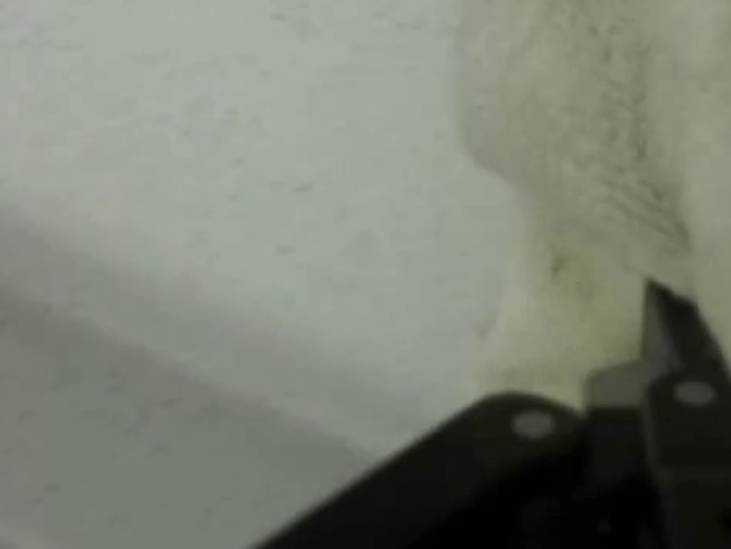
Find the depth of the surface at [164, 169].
43.0 cm

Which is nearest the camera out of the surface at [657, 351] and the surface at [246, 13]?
the surface at [657, 351]

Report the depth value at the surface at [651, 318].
15.3 cm

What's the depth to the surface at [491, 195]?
39.0 cm

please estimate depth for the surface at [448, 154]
38.5 cm

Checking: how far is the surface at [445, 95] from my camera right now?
37.0 cm

